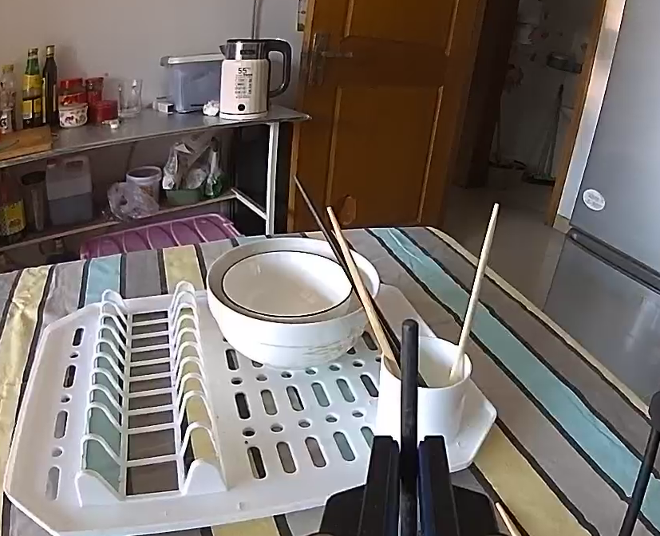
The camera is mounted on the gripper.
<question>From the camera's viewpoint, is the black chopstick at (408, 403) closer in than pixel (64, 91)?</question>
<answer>yes</answer>
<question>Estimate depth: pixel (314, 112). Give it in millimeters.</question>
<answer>1605 millimeters</answer>
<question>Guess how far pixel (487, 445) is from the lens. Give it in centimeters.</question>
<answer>37.0 centimeters</answer>
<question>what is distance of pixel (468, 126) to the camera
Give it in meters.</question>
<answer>3.274 meters</answer>
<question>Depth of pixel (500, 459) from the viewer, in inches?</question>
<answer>14.1 inches</answer>
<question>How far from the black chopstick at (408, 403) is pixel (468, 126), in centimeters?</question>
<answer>345.1 centimeters</answer>
